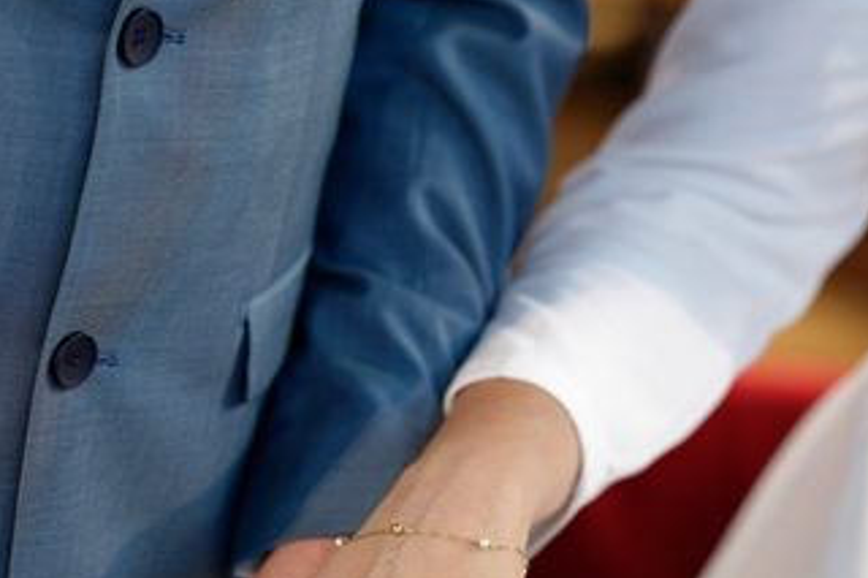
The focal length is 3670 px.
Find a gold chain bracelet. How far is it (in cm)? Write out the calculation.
Pixel: (432, 533)
Endpoints: (337, 535), (524, 549)
Size in pixels = sqrt((524 - 337)^2 + (549 - 535)^2) = 188 px
Actual size: about 6.0 cm
Depth = focal length * actual size / size in pixels = 3670 * 6.0 / 188 = 117.1 cm
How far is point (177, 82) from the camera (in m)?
1.140
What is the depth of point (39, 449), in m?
1.157
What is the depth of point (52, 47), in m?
1.120
